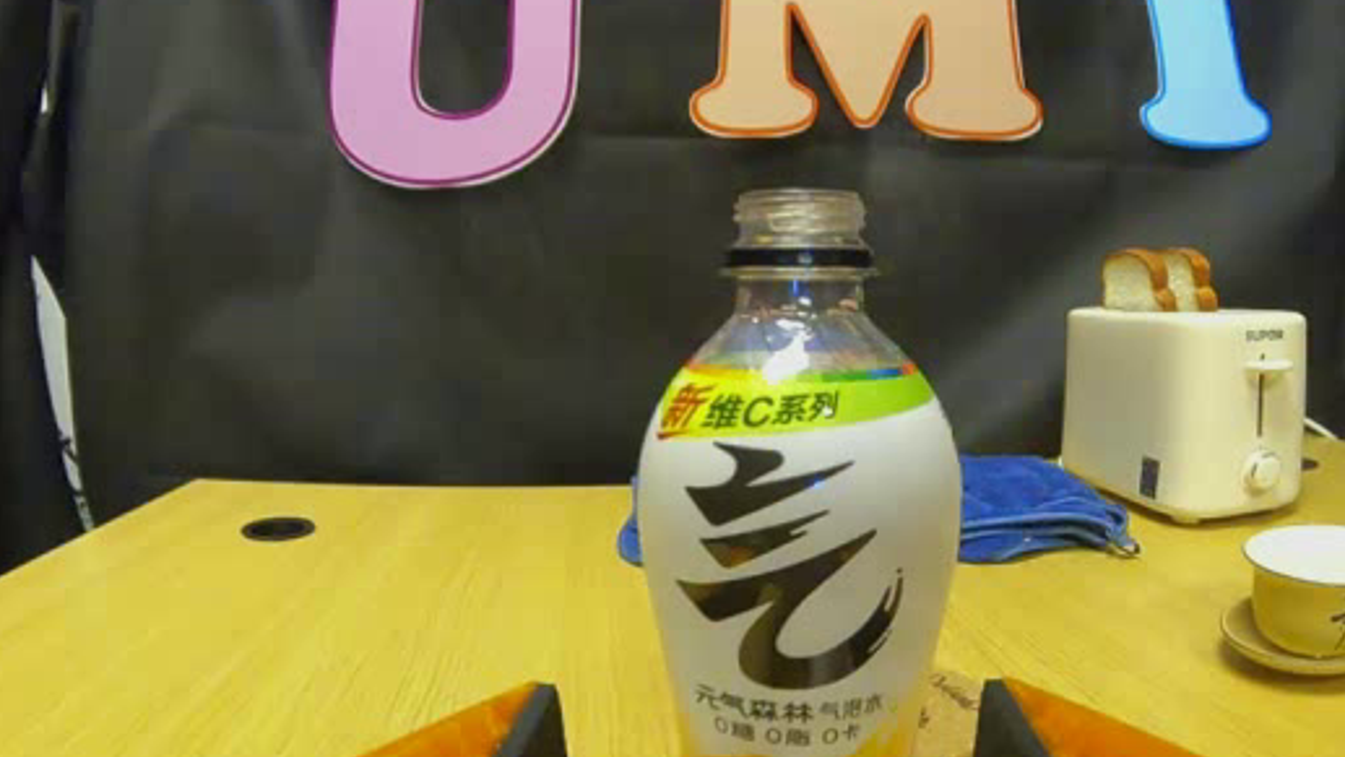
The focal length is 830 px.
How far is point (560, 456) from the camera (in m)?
0.778
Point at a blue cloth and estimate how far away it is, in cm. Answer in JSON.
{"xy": [1034, 508], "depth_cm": 52.9}
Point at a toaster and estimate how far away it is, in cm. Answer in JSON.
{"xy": [1182, 378], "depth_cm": 54.3}
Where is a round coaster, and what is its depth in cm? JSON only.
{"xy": [950, 698], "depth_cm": 30.9}
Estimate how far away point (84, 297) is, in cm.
59.4
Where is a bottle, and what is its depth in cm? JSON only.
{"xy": [802, 451], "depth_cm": 14.3}
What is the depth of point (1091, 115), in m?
0.808
